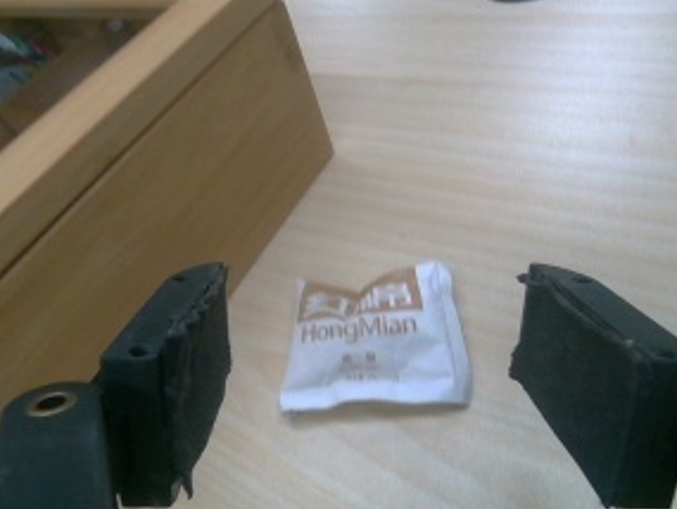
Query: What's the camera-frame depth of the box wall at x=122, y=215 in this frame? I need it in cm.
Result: 15.0 cm.
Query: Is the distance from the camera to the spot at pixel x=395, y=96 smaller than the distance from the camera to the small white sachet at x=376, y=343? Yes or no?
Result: No.
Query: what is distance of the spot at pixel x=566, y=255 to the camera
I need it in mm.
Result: 178 mm.
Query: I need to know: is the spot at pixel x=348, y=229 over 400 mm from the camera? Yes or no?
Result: No.
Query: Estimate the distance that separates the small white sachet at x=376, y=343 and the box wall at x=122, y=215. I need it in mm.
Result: 85 mm.
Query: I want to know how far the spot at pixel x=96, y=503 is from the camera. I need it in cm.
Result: 4.8 cm.
